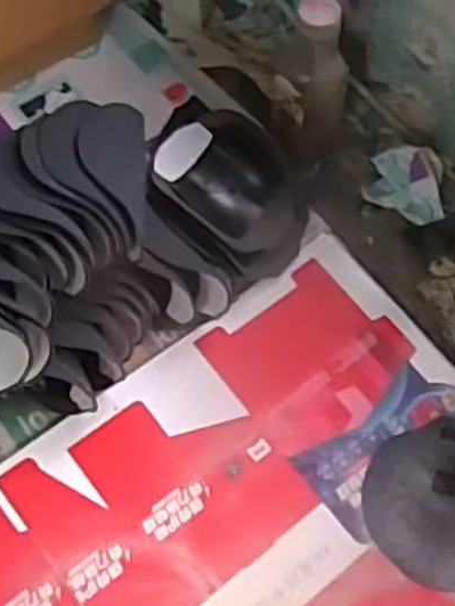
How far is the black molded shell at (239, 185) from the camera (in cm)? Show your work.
Edges: (196, 117), (273, 276)
Actual size ≈ 17.0 cm
Size in pixels = √((273 − 196)² + (276 − 117)²) = 177 px
Focal length ≈ 810 px
Distance = focal length × actual size ÷ size in pixels = 810 × 17.0 ÷ 177 = 77.8 cm
